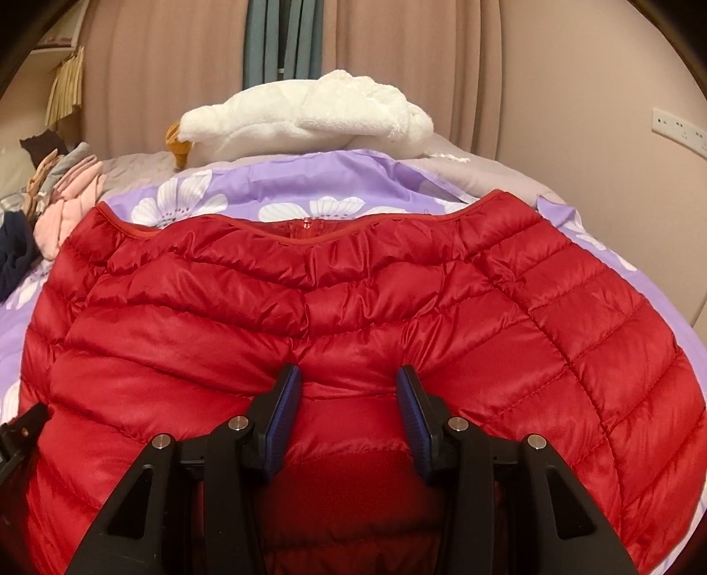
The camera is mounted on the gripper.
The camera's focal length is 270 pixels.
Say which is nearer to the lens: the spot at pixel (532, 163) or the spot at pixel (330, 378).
the spot at pixel (330, 378)

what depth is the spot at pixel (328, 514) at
about 0.064 metres

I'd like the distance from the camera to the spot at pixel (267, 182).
about 0.391 metres

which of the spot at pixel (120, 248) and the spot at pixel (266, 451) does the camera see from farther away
the spot at pixel (120, 248)

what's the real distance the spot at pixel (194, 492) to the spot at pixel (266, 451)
about 0.028 metres

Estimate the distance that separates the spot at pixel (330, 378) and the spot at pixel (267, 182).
about 0.378 metres

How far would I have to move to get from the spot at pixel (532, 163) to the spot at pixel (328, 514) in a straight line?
about 1.340 metres

